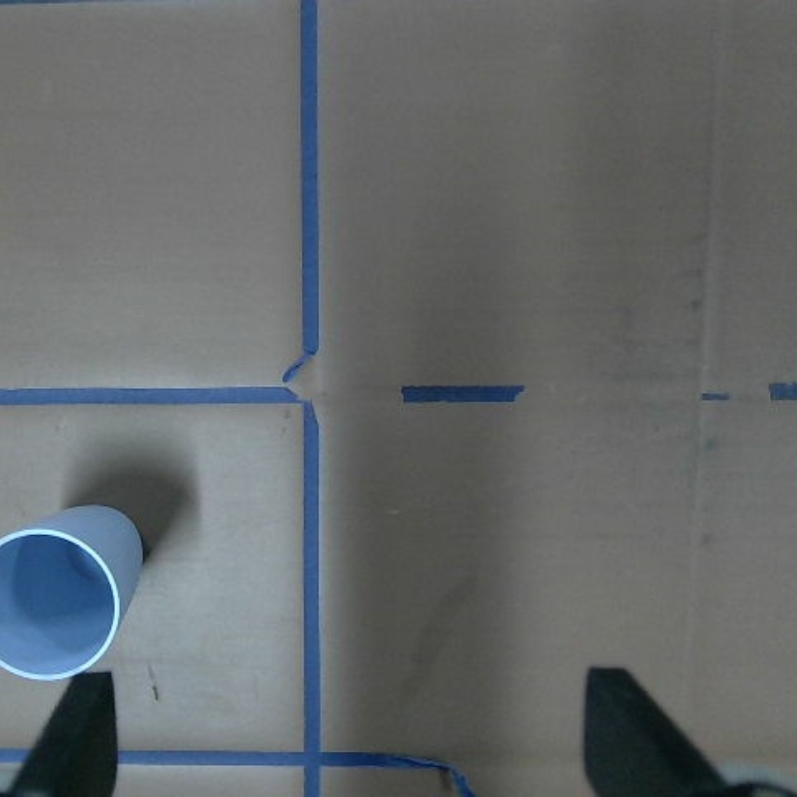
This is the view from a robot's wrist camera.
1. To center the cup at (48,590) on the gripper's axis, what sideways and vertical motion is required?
left: 0.161m and down: 0.088m
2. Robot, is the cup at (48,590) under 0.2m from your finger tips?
no
